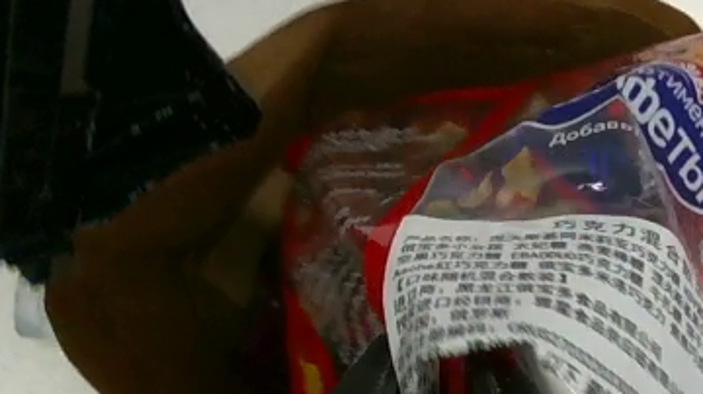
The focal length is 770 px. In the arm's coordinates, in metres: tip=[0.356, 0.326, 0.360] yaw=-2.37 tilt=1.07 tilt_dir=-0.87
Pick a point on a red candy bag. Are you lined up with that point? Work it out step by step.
Red candy bag: at (584, 266)
Where the gripper would land if lowered straight down: (436, 350)
Gap right in the image ≈ 0.022 m
Gap up in the image ≈ 0.013 m
Image right, in the arm's axes = (cos(yaw), sin(yaw)) = (cos(-2.37), sin(-2.37)) = (-0.717, -0.697)
Image up, in the arm's axes = (-sin(yaw), cos(yaw)) = (0.697, -0.717)
Move = gap right · image right + gap up · image up = 0.022 · (-0.717, -0.697) + 0.013 · (0.697, -0.717) = (-0.007, -0.025) m
New position = tip + move = (0.356, 0.326) + (-0.007, -0.025) = (0.349, 0.301) m
Length of the move = √((-0.007)² + (-0.025)²) = 0.026 m
Lined up (within 0.02 m)? 0.026 ≥ 0.02, so no
